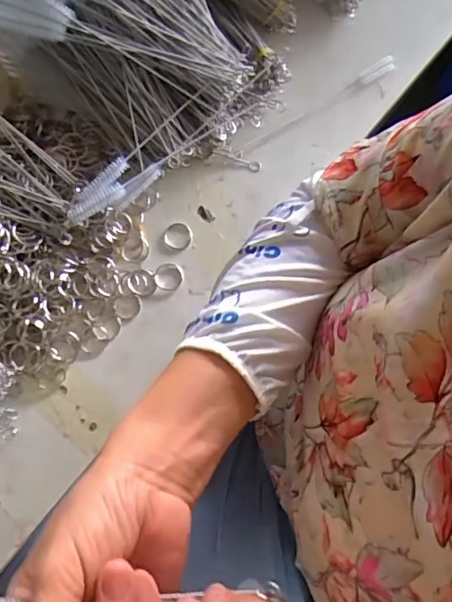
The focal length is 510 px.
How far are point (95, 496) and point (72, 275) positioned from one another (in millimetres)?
240

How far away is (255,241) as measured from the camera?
0.329 meters

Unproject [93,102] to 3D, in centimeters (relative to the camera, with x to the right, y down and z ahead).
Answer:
(-11.5, -17.2, 43.7)

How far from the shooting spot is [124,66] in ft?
1.351

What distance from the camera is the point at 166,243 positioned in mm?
460

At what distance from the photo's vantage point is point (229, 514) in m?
0.494

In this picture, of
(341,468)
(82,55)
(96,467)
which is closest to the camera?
(96,467)

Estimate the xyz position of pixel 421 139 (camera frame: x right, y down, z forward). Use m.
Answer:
(0.108, -0.089, 0.274)

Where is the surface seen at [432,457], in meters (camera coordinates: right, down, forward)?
(0.091, 0.069, 0.225)

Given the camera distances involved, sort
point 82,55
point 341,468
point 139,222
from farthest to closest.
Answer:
1. point 139,222
2. point 82,55
3. point 341,468

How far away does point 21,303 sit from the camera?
0.425 m

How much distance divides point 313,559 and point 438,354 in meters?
0.138

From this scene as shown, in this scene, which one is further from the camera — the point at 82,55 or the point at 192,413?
the point at 82,55

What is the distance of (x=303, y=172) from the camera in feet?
1.563

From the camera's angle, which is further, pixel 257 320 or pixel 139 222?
pixel 139 222

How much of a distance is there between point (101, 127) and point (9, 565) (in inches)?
14.78

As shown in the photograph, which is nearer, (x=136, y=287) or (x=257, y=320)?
(x=257, y=320)

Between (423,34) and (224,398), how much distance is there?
42.4 centimetres

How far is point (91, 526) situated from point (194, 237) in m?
0.285

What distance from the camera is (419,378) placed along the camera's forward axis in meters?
0.234

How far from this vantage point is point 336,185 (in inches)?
12.59

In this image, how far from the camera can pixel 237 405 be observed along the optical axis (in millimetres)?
288

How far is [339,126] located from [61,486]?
40.7 cm
